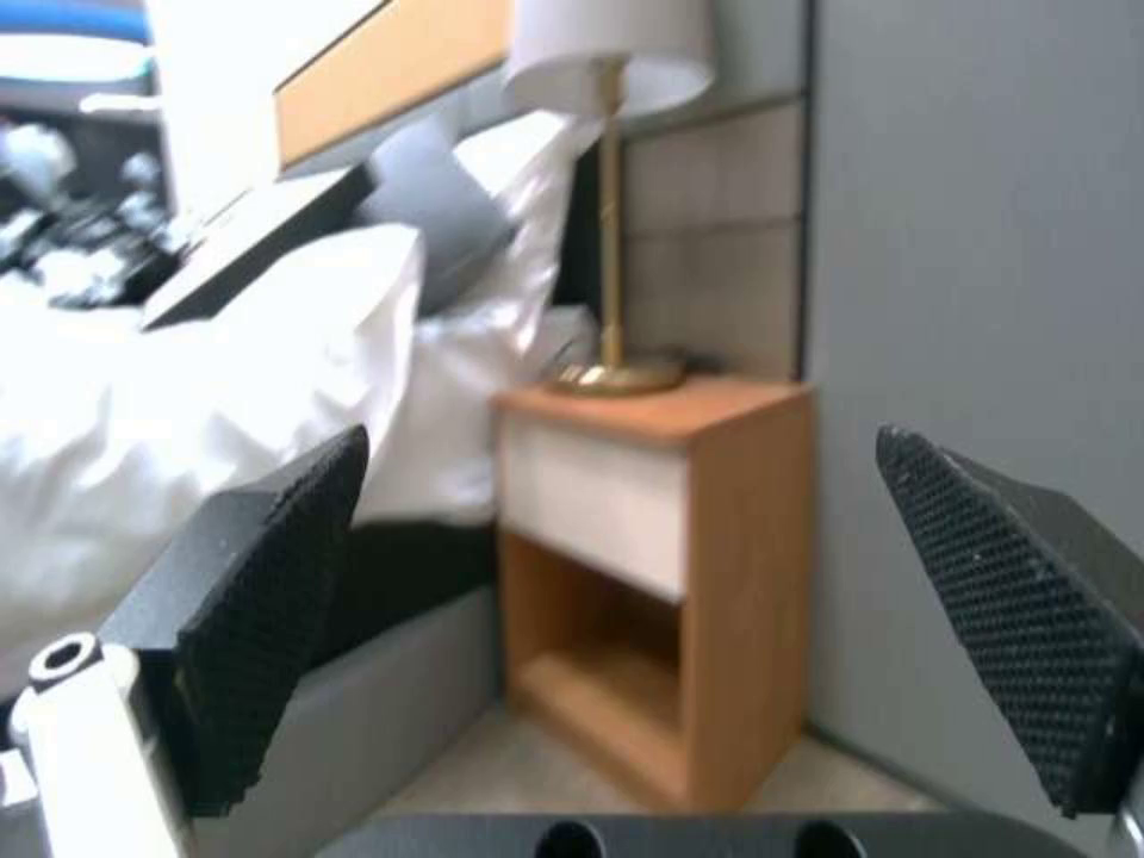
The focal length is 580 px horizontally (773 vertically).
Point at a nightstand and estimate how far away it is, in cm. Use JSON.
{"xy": [657, 514], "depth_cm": 71.5}
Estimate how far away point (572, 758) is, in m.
0.930
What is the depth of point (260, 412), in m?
0.654
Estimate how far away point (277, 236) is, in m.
0.771
